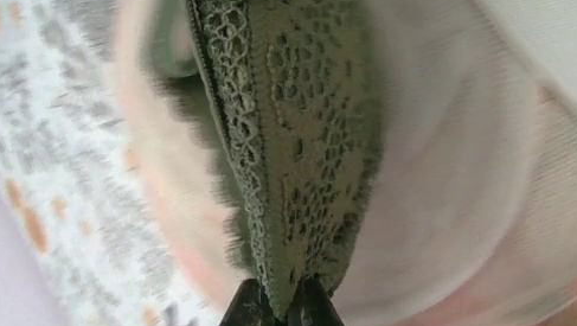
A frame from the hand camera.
**Question:** How far is point (106, 260) from me, looking through this camera?
**Answer:** I'd estimate 341 millimeters.

**Question:** Find the distance between point (51, 302) and the camera.
**Answer:** It's 439 millimeters away.

**Question:** What's the camera depth reading for point (512, 72)?
**Answer:** Point (512, 72) sits about 116 millimeters away.

**Question:** How far into the scene is point (519, 236), counting from the camera?
**Answer:** 126 millimeters from the camera.

**Question:** In this picture, how far from the camera is point (525, 53)?
**Answer:** Somewhere near 110 millimeters.

**Question:** Tell me the distance from the viewpoint to point (46, 149).
**Answer:** Approximately 356 millimeters.

**Question:** Camera distance of point (245, 18)?
**Answer:** Close to 75 millimeters.

